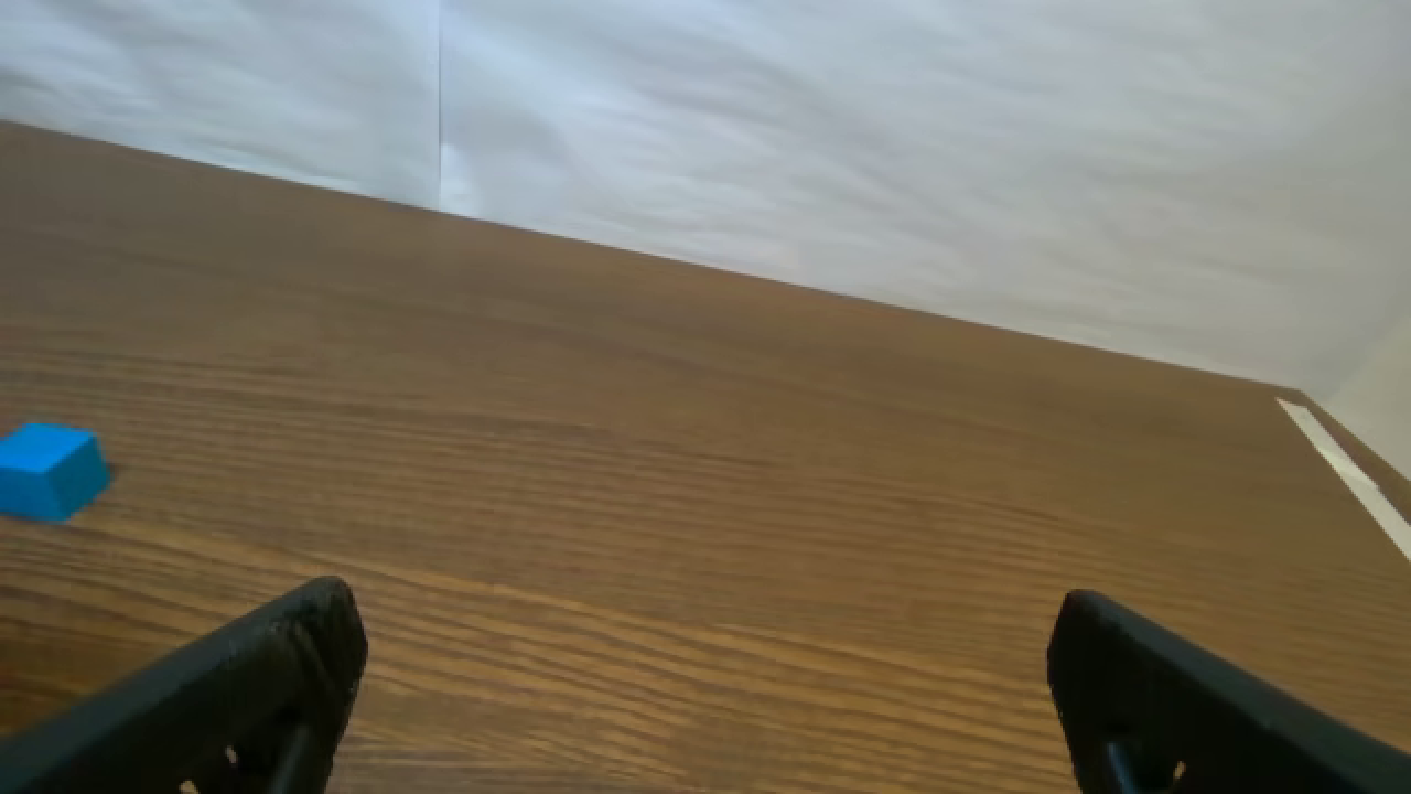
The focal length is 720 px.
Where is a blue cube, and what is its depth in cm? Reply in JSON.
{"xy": [47, 468], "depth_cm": 27.7}
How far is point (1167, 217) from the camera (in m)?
0.582
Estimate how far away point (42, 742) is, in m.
0.060
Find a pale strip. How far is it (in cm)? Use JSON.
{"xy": [1345, 477], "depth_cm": 54.5}
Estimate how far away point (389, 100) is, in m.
0.567
